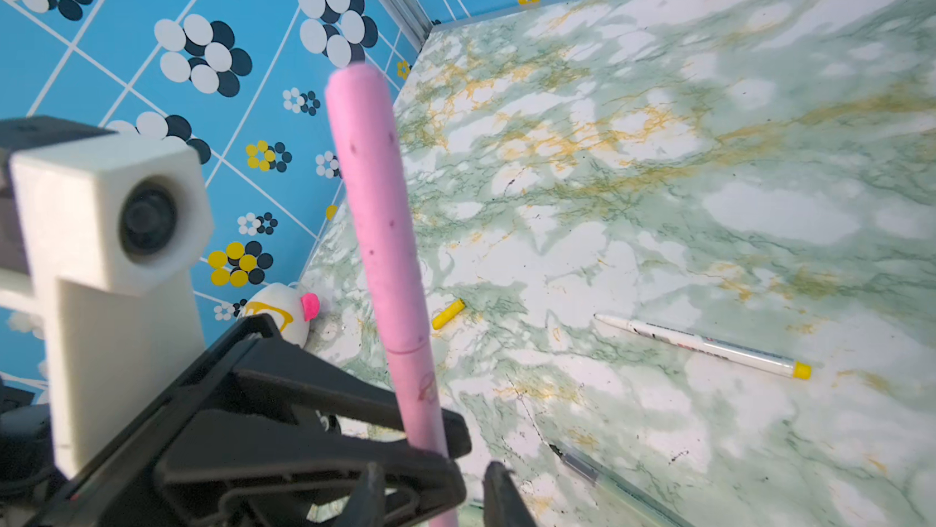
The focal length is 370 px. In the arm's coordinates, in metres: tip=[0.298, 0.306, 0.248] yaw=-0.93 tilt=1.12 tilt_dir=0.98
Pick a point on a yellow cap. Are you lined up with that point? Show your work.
Yellow cap: at (448, 314)
Spot straight below the gripper: (442, 486)
Error right in the image: about -0.124 m
Error up in the image: about 0.167 m
Image right, in the arm's axes = (cos(yaw), sin(yaw)) = (cos(-0.93), sin(-0.93)) = (0.598, -0.802)
Image up, in the arm's axes = (-sin(yaw), cos(yaw)) = (0.802, 0.598)
Move = error right * image right + error up * image up = -0.124 * (0.598, -0.802) + 0.167 * (0.802, 0.598) = (0.060, 0.199) m
Goal = tip + move = (0.298, 0.306) + (0.060, 0.199) = (0.358, 0.505) m
Length of the move = sqrt(0.060^2 + 0.199^2) = 0.208 m
Lined up (within 0.02 m)? 0.208 >= 0.02, so no
